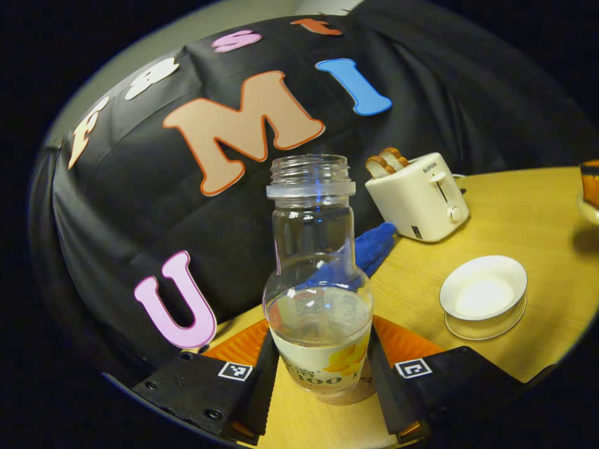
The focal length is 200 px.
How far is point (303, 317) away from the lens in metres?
0.079

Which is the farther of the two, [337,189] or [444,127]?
[444,127]

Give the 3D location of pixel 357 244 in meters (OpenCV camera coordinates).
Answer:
(0.132, 0.053, 0.441)

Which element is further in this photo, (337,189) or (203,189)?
(203,189)

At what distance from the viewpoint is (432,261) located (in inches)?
10.50

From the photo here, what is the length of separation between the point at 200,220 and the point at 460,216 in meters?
0.580

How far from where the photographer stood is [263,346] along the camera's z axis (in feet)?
0.302

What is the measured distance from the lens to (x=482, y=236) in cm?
22.3

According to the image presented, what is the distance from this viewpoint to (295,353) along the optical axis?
0.082m

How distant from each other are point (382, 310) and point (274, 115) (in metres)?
0.554

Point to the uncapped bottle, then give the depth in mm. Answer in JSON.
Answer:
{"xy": [317, 292], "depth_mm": 80}

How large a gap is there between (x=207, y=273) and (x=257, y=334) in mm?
457

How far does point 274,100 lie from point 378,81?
0.403m

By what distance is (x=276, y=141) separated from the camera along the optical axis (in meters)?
0.473

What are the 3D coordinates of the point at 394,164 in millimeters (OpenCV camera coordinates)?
(200, -147, 374)

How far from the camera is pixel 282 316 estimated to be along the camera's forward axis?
83 mm

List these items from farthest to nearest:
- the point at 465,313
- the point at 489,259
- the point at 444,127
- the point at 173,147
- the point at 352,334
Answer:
the point at 444,127
the point at 173,147
the point at 489,259
the point at 465,313
the point at 352,334

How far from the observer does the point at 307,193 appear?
7.8cm
